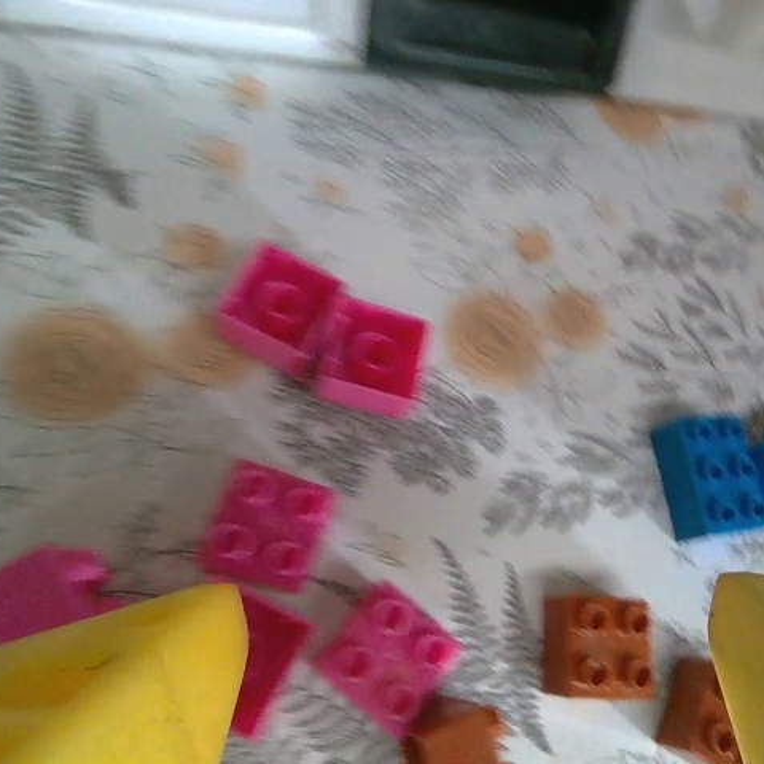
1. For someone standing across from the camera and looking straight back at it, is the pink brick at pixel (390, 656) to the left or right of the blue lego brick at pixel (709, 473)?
Right.
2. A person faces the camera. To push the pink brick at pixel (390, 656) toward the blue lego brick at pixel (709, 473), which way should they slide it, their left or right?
Left.
